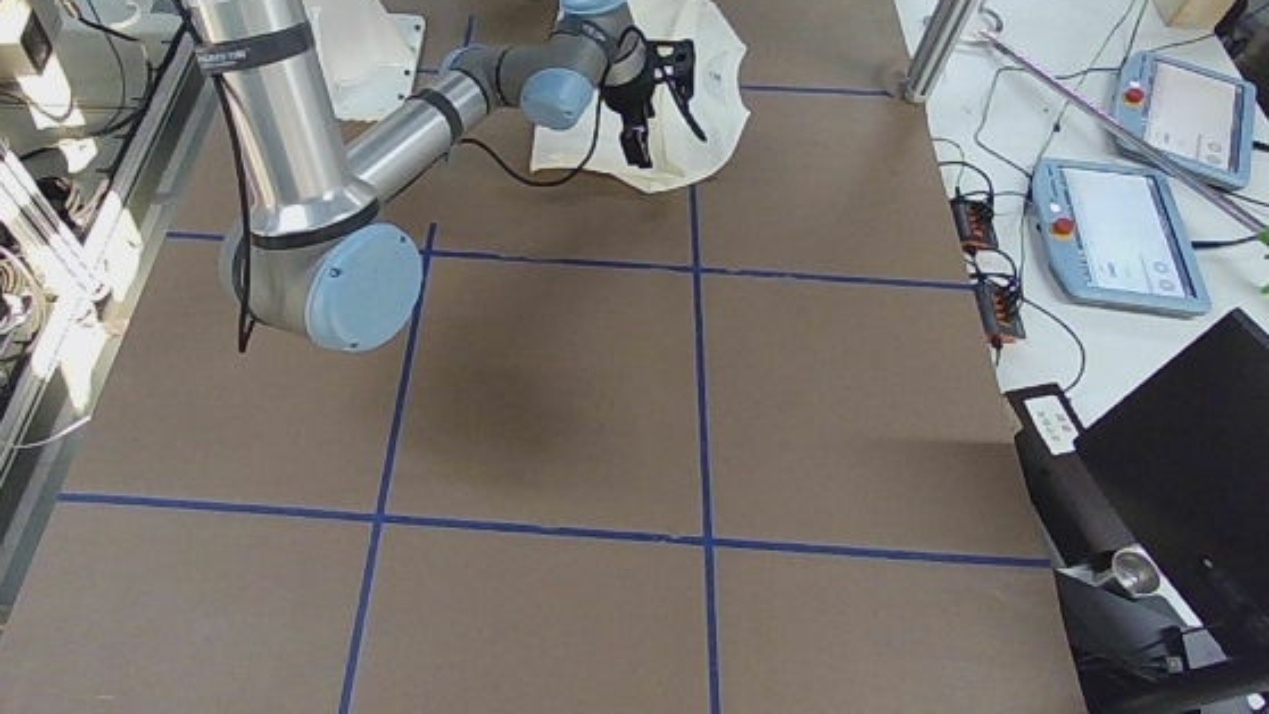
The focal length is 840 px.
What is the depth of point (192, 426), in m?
1.088
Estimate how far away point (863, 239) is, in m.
1.266
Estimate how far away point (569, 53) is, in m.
0.966
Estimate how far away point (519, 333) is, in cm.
117.1
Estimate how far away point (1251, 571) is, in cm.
83.3
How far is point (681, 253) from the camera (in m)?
1.256
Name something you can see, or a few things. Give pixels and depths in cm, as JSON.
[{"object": "black monitor panel", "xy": [1183, 449], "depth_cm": 86.5}, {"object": "pink metal rod", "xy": [1126, 128], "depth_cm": 150.2}, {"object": "black stand with metal cup", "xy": [1167, 701], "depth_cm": 91.2}]
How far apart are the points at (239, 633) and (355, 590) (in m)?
0.133
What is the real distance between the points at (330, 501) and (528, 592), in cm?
26.7
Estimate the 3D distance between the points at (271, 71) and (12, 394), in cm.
163.3
